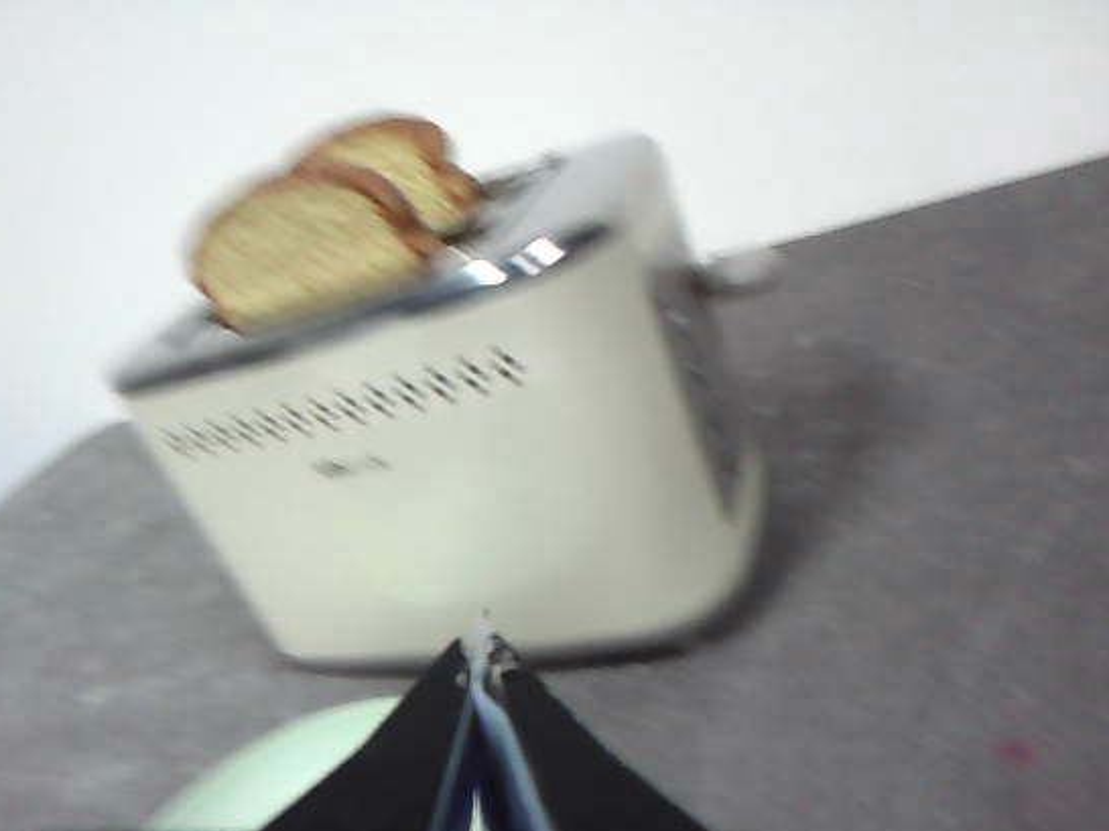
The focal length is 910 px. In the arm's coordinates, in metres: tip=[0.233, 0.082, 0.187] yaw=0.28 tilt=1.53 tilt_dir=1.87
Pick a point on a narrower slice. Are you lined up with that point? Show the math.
Narrower slice: at (407, 167)
Going straight down, the gripper lands: below the image
Gap right in the image ≈ -0.015 m
Gap up in the image ≈ 0.292 m
Image right, in the arm's axes = (cos(yaw), sin(yaw)) = (cos(0.28), sin(0.28)) = (0.961, 0.276)
Image up, in the arm's axes = (-sin(yaw), cos(yaw)) = (-0.276, 0.961)
Move = gap right × image right + gap up × image up = -0.015 × (0.961, 0.276) + 0.292 × (-0.276, 0.961) = (-0.095, 0.276) m
Target = tip + move = (0.233, 0.082) + (-0.095, 0.276) = (0.138, 0.358) m
Distance to move = √((-0.095)² + 0.276²) = 0.292 m
Lined up (within 0.02 m)? 0.292 ≥ 0.02, so no
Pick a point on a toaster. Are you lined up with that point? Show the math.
Toaster: at (464, 490)
Going straight down, the gripper lands: below the image
Gap right in the image ≈ -0.028 m
Gap up in the image ≈ 0.209 m
Image right, in the arm's axes = (cos(yaw), sin(yaw)) = (cos(0.28), sin(0.28)) = (0.961, 0.276)
Image up, in the arm's axes = (-sin(yaw), cos(yaw)) = (-0.276, 0.961)
Move = gap right × image right + gap up × image up = -0.028 × (0.961, 0.276) + 0.209 × (-0.276, 0.961) = (-0.085, 0.193) m
Target = tip + move = (0.233, 0.082) + (-0.085, 0.193) = (0.148, 0.275) m
Distance to move = √((-0.085)² + 0.193²) = 0.211 m
Lined up (within 0.02 m)? 0.211 ≥ 0.02, so no
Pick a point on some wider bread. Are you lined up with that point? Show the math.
Wider bread: at (297, 248)
Going straight down, the gripper lands: below the image
Gap right in the image ≈ -0.060 m
Gap up in the image ≈ 0.241 m
Image right, in the arm's axes = (cos(yaw), sin(yaw)) = (cos(0.28), sin(0.28)) = (0.961, 0.276)
Image up, in the arm's axes = (-sin(yaw), cos(yaw)) = (-0.276, 0.961)
Move = gap right × image right + gap up × image up = -0.060 × (0.961, 0.276) + 0.241 × (-0.276, 0.961) = (-0.124, 0.215) m
Target = tip + move = (0.233, 0.082) + (-0.124, 0.215) = (0.109, 0.297) m
Distance to move = √((-0.124)² + 0.215²) = 0.248 m
Lined up (within 0.02 m)? 0.248 ≥ 0.02, so no
